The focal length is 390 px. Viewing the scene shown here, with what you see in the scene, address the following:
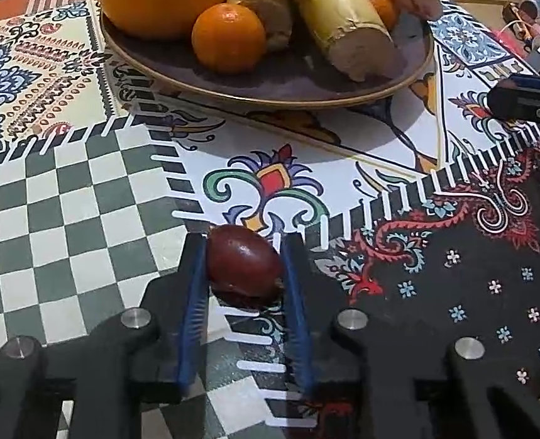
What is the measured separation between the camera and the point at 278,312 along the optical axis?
12.4cm

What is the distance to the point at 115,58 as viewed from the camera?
191 millimetres

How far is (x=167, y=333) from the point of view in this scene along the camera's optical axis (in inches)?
3.09

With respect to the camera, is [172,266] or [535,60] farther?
[535,60]

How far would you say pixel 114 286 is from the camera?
4.79 inches

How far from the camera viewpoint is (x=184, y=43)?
18.1 centimetres

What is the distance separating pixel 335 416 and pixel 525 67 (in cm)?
29.2

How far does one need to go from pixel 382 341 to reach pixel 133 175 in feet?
0.380

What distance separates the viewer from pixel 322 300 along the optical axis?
0.088m

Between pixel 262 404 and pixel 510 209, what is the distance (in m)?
0.139

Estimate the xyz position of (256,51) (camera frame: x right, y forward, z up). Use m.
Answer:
(-0.006, 0.160, 0.074)

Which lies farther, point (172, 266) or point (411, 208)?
point (411, 208)

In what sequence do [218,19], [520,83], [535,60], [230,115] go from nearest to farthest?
[218,19], [230,115], [520,83], [535,60]

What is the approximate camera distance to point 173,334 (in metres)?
0.078

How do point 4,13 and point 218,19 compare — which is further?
point 4,13

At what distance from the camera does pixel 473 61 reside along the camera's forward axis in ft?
0.768

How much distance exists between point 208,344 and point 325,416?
0.043 m

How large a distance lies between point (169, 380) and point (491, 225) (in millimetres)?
145

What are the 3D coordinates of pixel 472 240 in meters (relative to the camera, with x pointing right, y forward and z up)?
(0.084, 0.146, -0.012)

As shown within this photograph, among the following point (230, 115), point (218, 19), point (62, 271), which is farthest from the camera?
point (230, 115)

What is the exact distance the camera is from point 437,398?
66mm

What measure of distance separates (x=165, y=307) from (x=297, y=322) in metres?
0.030

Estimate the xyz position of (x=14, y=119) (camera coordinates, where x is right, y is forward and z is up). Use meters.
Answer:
(-0.128, 0.158, 0.045)
